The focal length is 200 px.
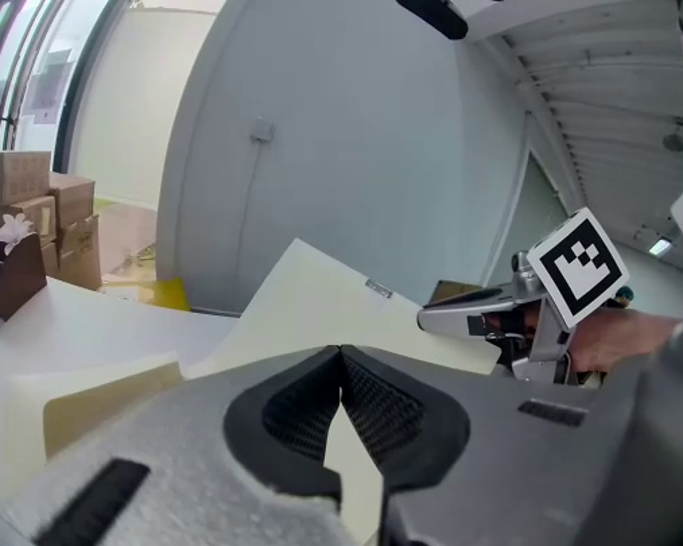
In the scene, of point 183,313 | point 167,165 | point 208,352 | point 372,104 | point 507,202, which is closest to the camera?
point 208,352

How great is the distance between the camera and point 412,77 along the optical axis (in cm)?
75.4

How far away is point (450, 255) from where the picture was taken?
135.7cm

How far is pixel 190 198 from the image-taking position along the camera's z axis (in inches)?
27.33

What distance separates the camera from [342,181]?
2.908 feet

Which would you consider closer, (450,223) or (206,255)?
(206,255)

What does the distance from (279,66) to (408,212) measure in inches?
38.13

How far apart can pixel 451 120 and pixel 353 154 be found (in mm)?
714

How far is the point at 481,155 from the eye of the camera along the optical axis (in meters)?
1.11

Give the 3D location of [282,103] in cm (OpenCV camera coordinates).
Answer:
(-24.9, -69.9, 65.2)

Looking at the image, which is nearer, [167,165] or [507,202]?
[167,165]

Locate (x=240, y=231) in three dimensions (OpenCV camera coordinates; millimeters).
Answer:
(-446, -177, 825)

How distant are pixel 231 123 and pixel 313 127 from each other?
0.35 meters

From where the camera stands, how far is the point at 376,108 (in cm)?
78.0

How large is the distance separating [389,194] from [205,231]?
91.0 centimetres

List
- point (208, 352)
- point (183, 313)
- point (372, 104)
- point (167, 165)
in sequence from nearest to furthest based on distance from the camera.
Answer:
point (208, 352) < point (183, 313) < point (167, 165) < point (372, 104)

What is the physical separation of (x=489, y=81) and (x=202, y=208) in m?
2.01

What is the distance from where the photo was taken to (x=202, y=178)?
67.9cm

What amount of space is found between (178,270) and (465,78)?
1.98 metres

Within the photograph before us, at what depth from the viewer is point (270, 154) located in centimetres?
73.3

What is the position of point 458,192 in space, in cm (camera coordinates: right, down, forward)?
(77.4, -51.5, 115.7)

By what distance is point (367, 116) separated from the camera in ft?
2.58

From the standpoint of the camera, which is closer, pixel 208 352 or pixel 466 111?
pixel 208 352
